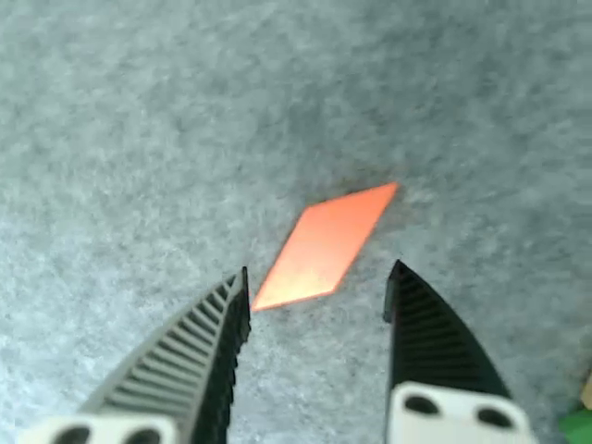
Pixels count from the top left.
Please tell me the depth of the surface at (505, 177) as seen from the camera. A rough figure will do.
162 millimeters
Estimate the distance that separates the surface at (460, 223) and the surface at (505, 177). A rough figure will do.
24 millimeters
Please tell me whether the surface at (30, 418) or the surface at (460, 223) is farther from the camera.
the surface at (30, 418)
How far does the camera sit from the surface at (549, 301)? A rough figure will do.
171 millimeters
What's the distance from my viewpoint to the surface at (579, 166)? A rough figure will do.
159 millimeters
